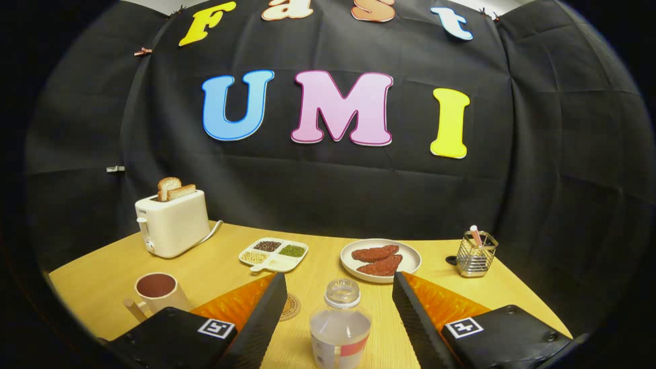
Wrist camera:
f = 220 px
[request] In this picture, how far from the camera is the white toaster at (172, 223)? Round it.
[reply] I'd say 18 in.
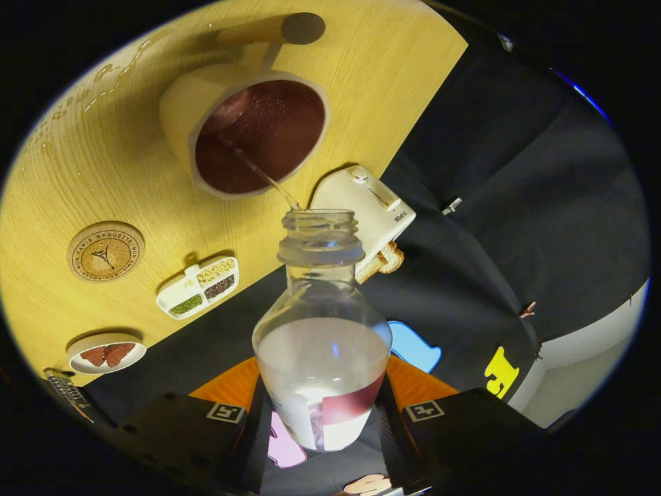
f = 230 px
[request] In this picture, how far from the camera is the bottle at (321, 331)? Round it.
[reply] I'd say 3 in.
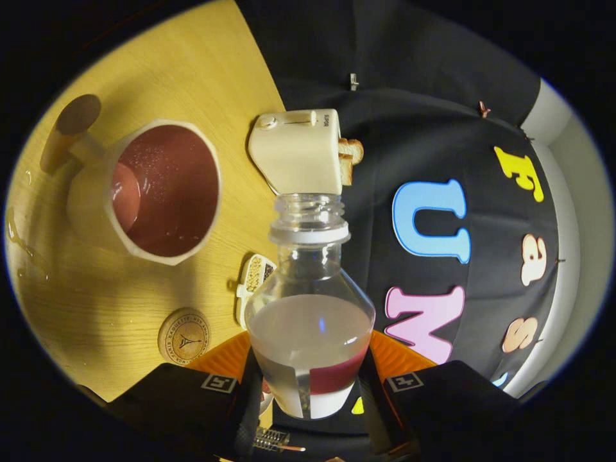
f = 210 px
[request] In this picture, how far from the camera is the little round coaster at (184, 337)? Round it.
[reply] I'd say 7 in.
